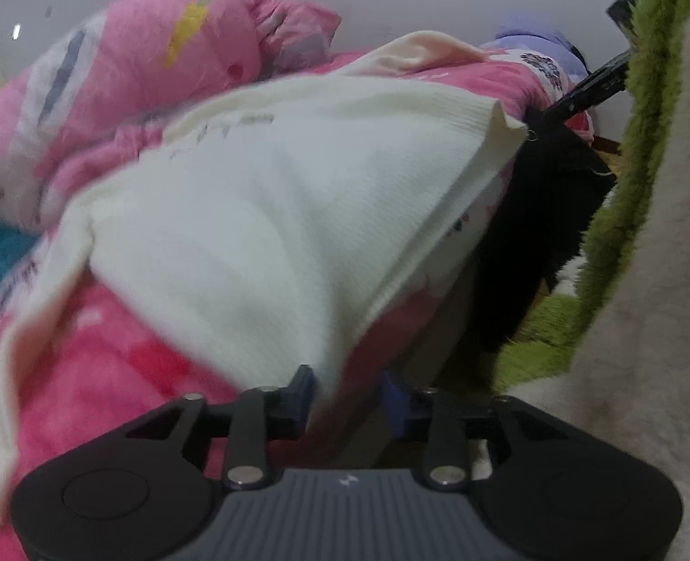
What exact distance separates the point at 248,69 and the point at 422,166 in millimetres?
761

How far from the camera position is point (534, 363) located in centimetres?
20.4

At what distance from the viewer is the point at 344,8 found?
1359mm

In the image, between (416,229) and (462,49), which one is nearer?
(416,229)

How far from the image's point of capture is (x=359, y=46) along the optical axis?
59.05 inches

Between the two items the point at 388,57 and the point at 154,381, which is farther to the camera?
the point at 388,57

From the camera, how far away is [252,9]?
0.694m

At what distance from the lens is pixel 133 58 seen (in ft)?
1.758

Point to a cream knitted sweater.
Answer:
[271, 219]

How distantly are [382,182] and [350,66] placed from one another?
0.453 metres

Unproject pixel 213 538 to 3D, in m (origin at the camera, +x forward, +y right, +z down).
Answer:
(0.041, -0.021, 0.040)

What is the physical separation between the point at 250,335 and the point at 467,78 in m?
0.434

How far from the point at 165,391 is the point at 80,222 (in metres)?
0.311

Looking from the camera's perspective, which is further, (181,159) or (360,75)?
(360,75)

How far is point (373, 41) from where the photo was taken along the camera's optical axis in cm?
144.1

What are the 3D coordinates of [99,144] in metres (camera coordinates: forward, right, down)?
(0.541, -0.504, -0.285)

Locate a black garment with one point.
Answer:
[543,219]

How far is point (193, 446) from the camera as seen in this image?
2.83 inches

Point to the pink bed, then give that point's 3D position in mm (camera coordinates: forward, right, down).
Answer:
[115,371], at (157, -128, 49)

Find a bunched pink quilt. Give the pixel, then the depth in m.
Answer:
(115, 85), 0.530 m

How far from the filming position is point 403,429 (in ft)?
0.293
